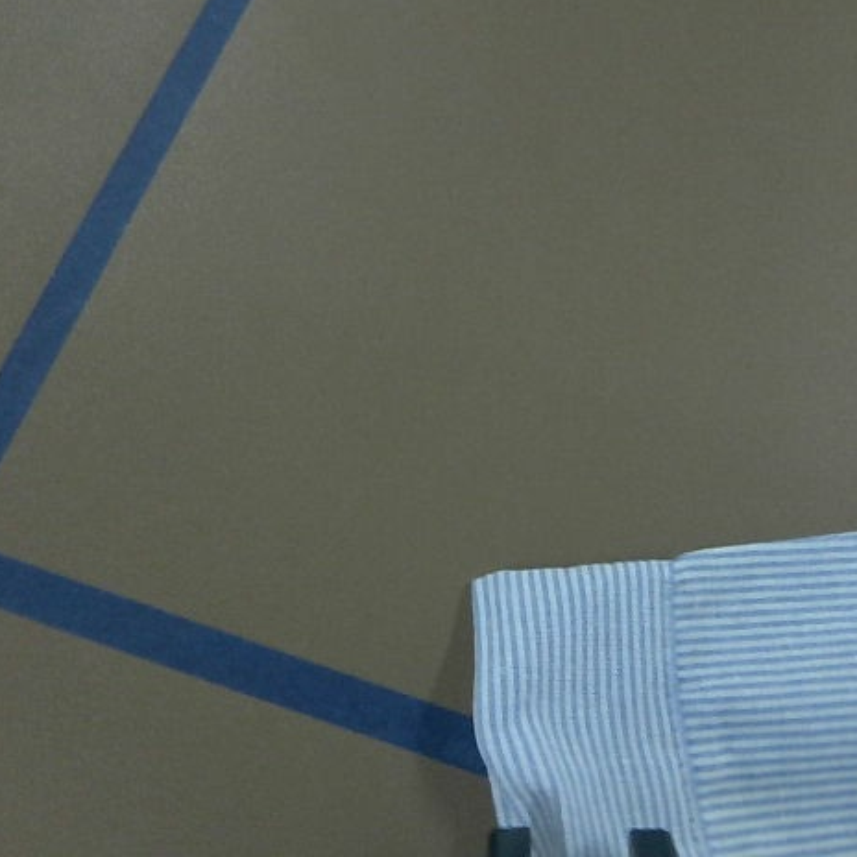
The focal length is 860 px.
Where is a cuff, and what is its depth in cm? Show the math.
Position in the image: (577, 691)
Opposite edges: (476, 727), (668, 705)
Apparent span = sqrt((668 - 476)^2 + (727 - 705)^2) = 193 px
Physical span ≈ 3.9 cm
Depth = focal length * physical span / apparent span = 860 * 3.9 / 193 = 17.4 cm
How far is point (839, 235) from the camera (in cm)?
22.1
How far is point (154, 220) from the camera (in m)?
0.20
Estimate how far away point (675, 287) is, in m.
0.21
